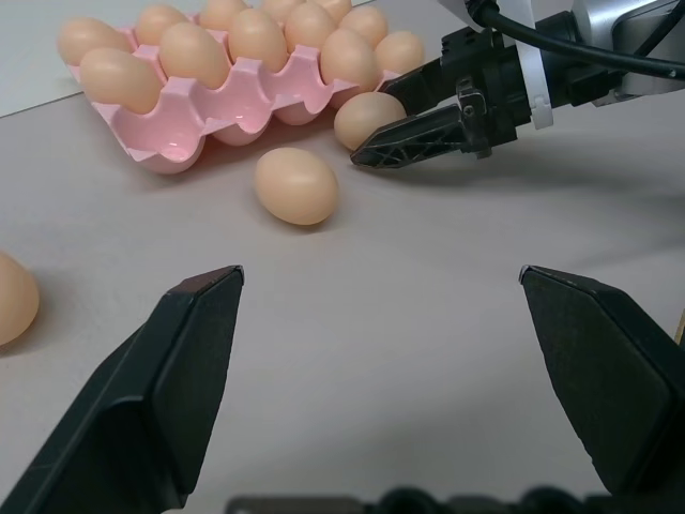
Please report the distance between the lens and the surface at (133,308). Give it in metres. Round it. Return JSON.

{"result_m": 0.19}

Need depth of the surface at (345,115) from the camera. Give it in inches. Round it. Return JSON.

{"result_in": 11}

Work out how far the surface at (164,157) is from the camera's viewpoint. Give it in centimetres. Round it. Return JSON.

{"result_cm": 23}

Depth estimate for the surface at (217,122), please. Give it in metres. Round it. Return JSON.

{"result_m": 0.24}

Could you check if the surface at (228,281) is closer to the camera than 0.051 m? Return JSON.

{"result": false}

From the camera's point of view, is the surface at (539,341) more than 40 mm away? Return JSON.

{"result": true}

